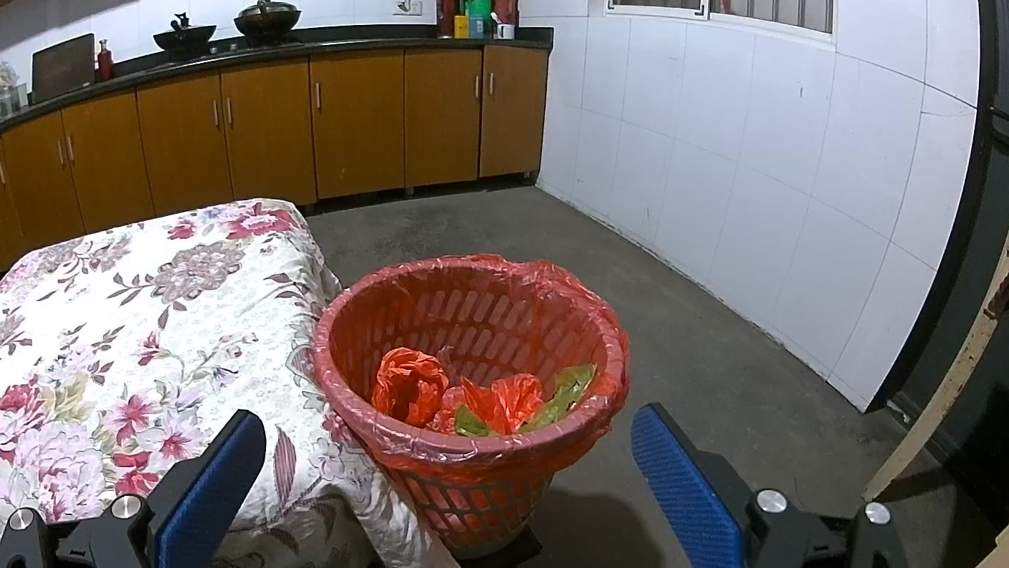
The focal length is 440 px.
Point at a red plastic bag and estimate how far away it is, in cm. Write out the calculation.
Location: (412, 382)
Edges: (376, 374), (442, 398)
Apparent size = √((442 - 376)² + (398 - 374)²) = 70 px
True size ≈ 7.4 cm
Distance from the camera = focal length × true size / apparent size = 440 × 7.4 / 70 = 46.5 cm
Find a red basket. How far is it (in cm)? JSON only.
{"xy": [504, 317], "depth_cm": 52.7}
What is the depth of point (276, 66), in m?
1.56
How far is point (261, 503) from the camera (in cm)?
24.5
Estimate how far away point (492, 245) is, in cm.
172.3
